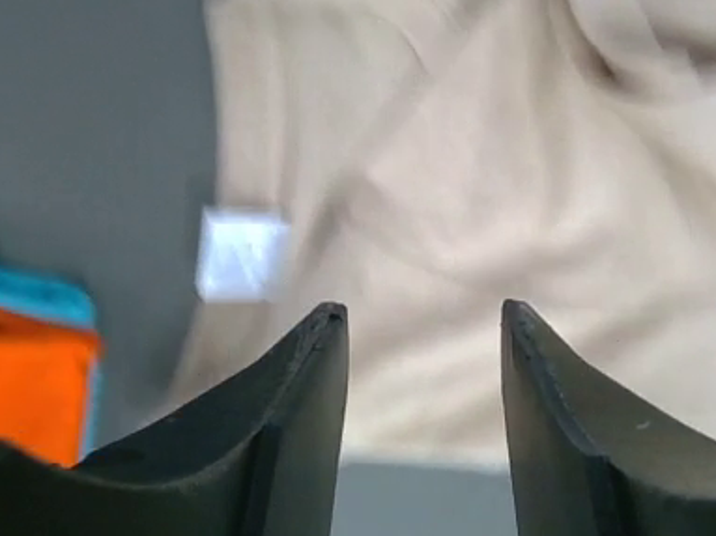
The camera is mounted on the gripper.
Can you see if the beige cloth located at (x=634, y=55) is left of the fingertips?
no

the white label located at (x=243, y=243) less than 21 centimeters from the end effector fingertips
yes

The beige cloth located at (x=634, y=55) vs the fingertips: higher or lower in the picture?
higher

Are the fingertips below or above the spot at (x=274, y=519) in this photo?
above

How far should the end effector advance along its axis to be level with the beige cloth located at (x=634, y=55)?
14 centimeters

